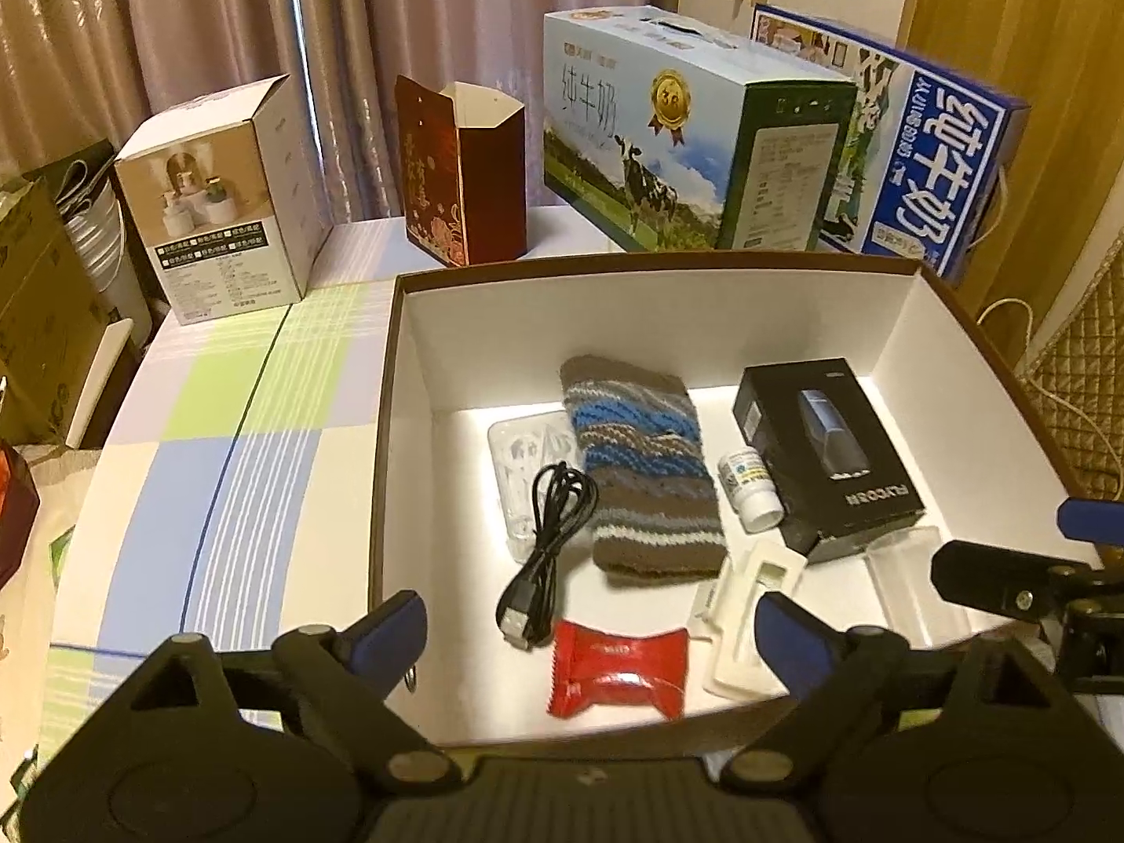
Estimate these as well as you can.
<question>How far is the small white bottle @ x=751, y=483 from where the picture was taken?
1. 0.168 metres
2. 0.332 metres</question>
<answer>2</answer>
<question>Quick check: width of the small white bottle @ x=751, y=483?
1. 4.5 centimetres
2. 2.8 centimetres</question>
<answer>2</answer>
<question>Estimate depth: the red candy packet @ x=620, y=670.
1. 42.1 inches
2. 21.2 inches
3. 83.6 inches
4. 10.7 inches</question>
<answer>4</answer>
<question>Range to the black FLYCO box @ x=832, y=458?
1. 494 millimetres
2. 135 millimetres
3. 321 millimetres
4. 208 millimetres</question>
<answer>3</answer>
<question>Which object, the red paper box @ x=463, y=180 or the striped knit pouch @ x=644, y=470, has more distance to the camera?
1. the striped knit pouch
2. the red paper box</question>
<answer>2</answer>
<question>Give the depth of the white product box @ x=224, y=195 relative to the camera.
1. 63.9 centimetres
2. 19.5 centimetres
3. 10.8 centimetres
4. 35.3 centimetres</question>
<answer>4</answer>
